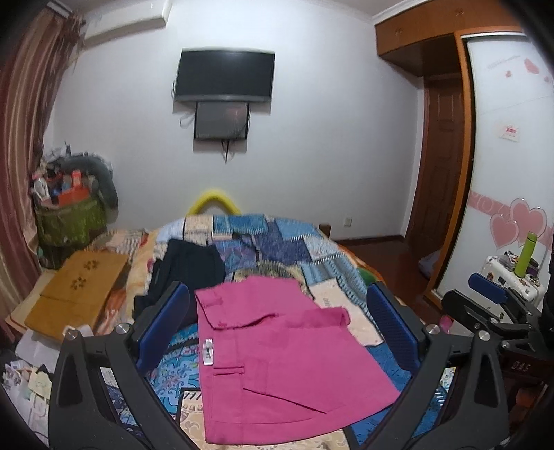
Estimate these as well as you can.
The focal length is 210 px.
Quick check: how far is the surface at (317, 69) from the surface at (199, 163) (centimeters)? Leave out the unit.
125.9

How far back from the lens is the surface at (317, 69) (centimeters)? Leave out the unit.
143.1

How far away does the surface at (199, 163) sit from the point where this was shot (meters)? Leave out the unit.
1.508

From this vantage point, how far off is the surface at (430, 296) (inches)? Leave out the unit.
47.6

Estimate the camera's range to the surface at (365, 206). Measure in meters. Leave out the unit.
2.046

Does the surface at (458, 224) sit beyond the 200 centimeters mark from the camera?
No.

